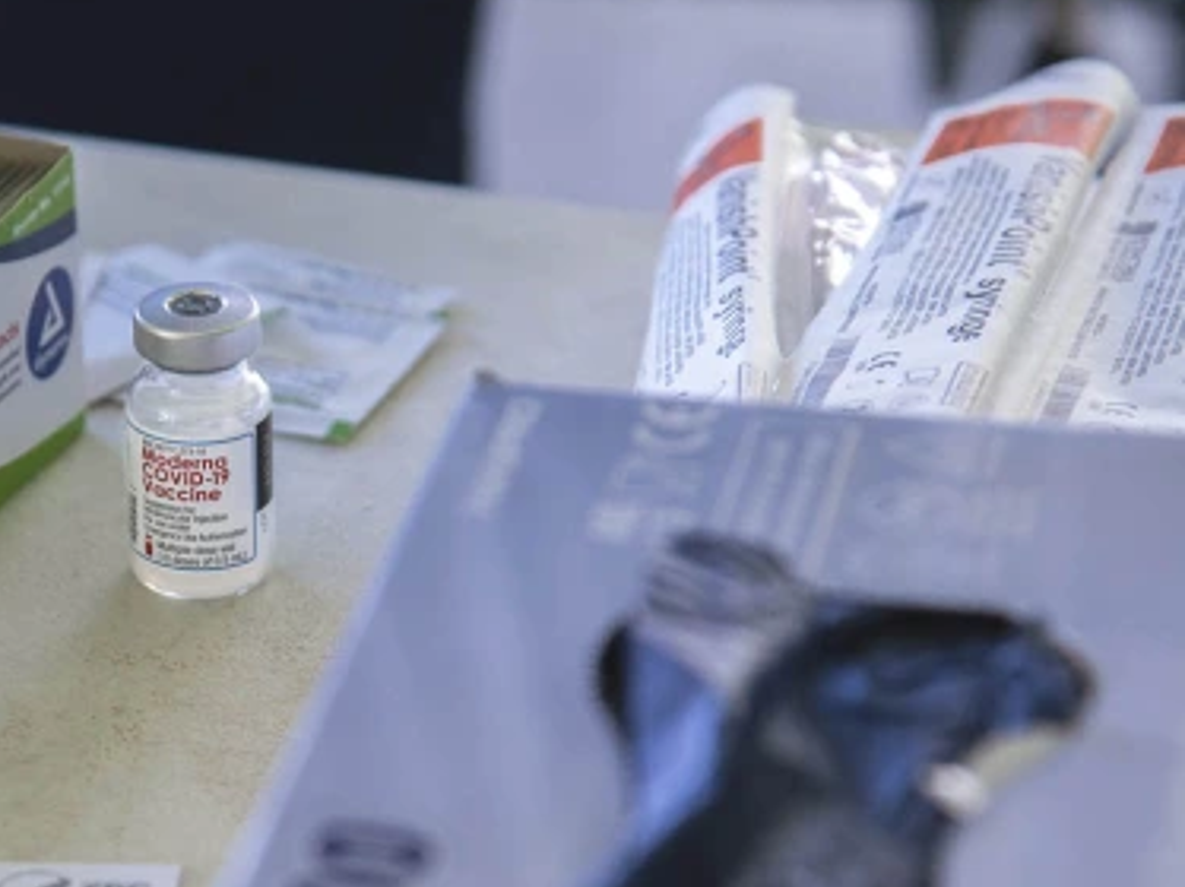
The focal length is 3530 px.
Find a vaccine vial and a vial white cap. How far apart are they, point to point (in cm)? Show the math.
Vaccine vial: pixel (201, 445), depth ~ 56.8 cm
Vial white cap: pixel (198, 327), depth ~ 56.1 cm
Gap in the image plane ~ 1.8 cm
Depth gap = 56.8 - 56.1 = 0.7 cm
Total distance = sqrt(gap in the image plane**2 + depth gap**2) = sqrt(1.8**2 + 0.7**2) = 1.9 cm
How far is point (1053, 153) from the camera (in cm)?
61.1
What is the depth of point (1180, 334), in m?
0.566
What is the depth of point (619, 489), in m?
0.471
